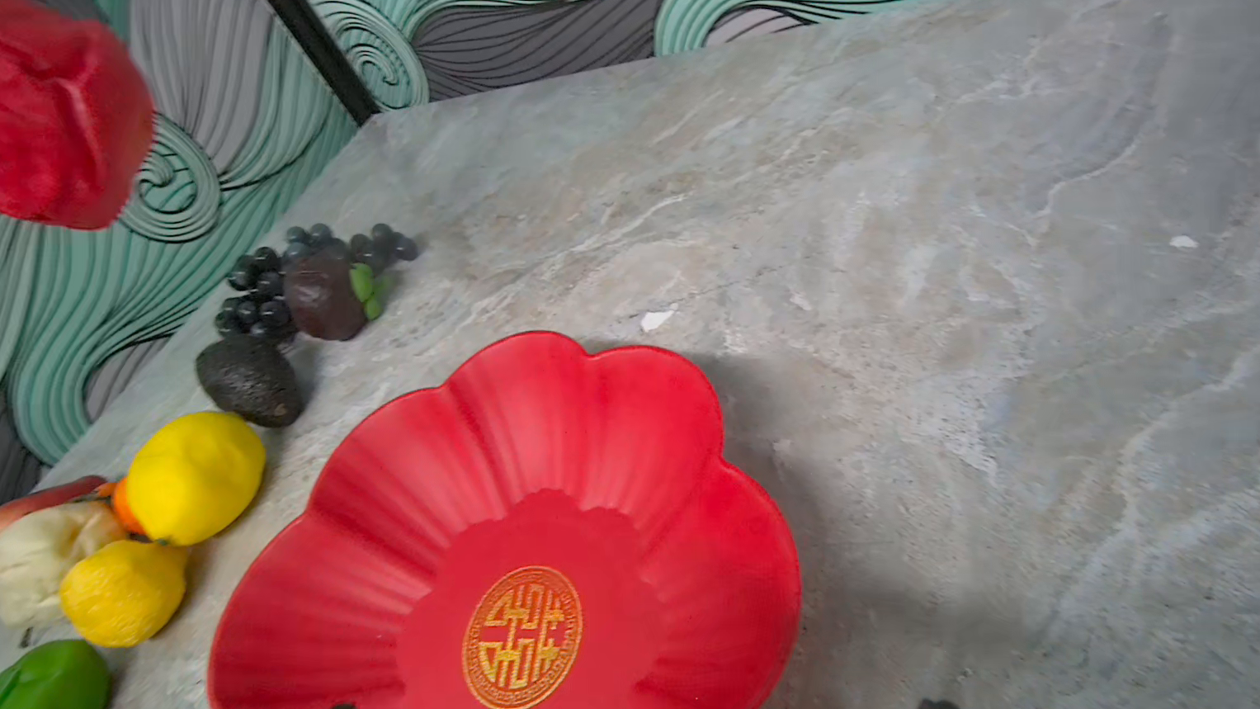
Query: I'm curious how wide the dark purple fruit @ column 325, row 308 is. Report lengths in millimetres.
Result: 47 millimeters
